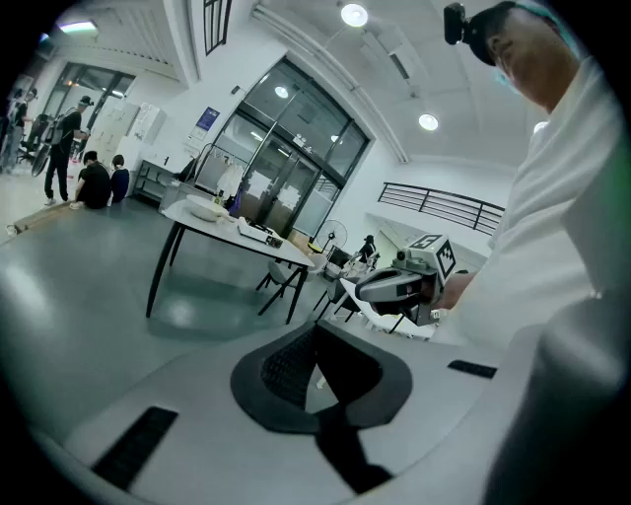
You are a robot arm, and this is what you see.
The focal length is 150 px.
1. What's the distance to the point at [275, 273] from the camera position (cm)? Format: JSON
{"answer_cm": 143.0}
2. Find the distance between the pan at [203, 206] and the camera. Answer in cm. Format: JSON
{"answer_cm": 75.7}
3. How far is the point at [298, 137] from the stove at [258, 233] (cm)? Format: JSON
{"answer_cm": 334.0}
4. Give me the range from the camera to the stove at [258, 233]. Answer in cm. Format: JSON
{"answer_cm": 102.4}
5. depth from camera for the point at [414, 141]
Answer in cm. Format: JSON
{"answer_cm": 344.0}
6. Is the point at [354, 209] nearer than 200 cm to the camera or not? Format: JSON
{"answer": false}
